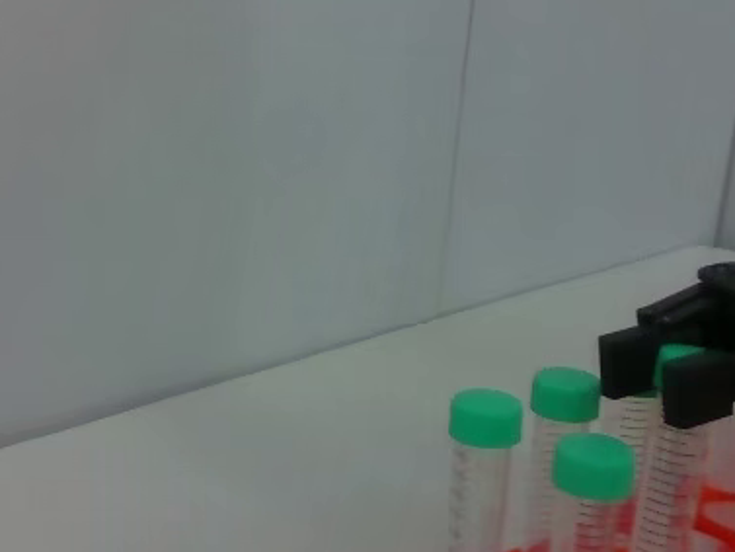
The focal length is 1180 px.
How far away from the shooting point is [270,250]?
0.645 m

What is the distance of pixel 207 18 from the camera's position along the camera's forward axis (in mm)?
569

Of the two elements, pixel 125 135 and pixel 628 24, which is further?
pixel 628 24

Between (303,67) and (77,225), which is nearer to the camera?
(77,225)

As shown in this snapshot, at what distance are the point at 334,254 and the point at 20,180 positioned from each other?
0.222m

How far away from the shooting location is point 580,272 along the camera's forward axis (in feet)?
2.986

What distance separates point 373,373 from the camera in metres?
0.677

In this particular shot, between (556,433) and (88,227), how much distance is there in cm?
27.3

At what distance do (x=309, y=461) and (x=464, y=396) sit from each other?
23.0cm

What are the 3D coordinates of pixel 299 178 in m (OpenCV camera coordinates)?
(-0.037, -0.053, 0.647)

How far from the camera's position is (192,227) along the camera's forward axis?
595 millimetres

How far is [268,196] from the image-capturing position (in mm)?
632

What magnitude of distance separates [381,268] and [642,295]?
24.9 cm

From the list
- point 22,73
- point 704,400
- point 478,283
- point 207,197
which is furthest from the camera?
point 478,283

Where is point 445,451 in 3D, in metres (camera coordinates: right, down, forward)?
(0.038, 0.087, 0.587)

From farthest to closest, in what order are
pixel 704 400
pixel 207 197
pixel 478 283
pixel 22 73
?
pixel 478 283
pixel 207 197
pixel 22 73
pixel 704 400

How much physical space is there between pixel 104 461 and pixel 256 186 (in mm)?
171

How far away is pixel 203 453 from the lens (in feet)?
1.821

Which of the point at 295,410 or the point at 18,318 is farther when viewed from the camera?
the point at 295,410

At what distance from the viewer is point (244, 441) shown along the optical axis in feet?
1.876

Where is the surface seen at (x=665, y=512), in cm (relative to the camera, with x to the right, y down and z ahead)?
(8.4, 6.7, 34.6)

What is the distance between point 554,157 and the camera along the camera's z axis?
841 millimetres

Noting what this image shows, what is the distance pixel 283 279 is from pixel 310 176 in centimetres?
5.9
